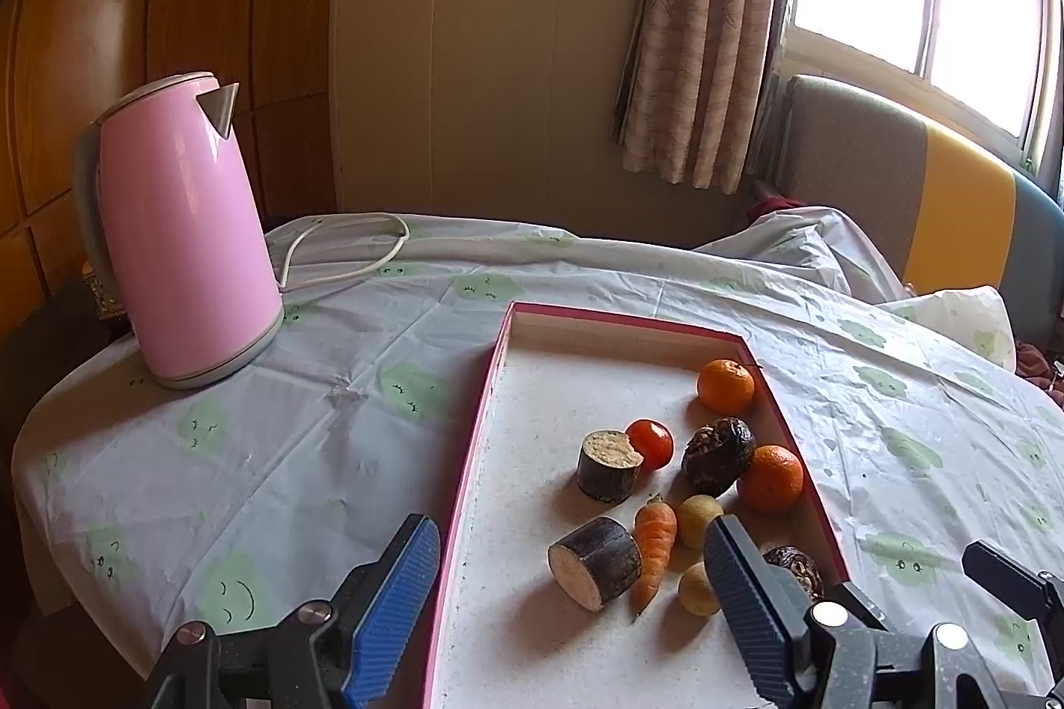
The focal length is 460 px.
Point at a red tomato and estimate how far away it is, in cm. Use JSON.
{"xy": [648, 439], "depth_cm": 25.5}
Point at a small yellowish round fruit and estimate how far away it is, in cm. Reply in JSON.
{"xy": [694, 591], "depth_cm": 18.6}
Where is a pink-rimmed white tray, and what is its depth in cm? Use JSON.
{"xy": [536, 682], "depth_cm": 16.4}
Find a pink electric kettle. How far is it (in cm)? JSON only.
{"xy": [187, 300], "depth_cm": 24.9}
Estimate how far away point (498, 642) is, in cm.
17.6
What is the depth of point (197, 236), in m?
0.236
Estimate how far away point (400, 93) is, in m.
1.213
